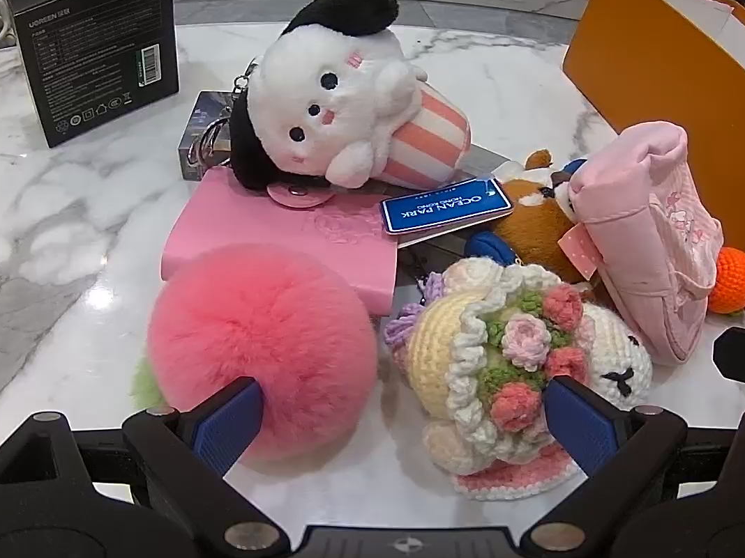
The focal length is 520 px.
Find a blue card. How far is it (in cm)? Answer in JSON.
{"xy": [446, 207], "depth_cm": 24.8}
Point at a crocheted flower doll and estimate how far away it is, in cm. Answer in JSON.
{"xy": [509, 354], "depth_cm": 15.6}
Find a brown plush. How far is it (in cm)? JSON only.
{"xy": [537, 221], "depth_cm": 23.4}
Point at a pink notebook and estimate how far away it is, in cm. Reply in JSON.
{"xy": [300, 228], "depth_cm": 23.9}
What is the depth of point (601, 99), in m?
0.406
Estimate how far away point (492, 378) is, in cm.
15.9
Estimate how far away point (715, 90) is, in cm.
29.7
